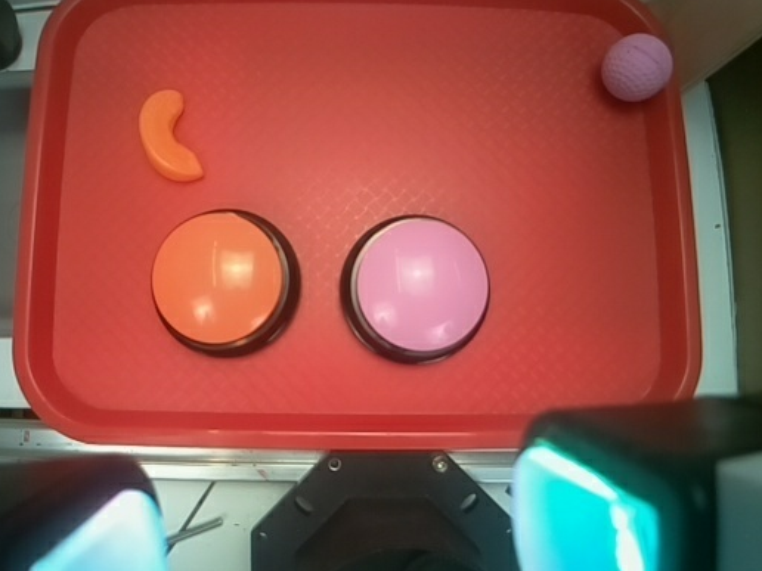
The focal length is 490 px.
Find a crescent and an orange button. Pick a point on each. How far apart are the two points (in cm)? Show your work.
Crescent: at (169, 137), depth ~ 29.1 cm
Orange button: at (222, 281), depth ~ 26.6 cm
Difference across the image ~ 9.7 cm
Depth difference = 29.1 - 26.6 = 2.5 cm
Straight-line distance = sqrt(difference across the image**2 + depth difference**2) = sqrt(9.7**2 + 2.5**2) = 10.0 cm
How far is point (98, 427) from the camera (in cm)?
27.9
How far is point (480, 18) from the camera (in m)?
0.31
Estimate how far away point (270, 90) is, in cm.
30.6
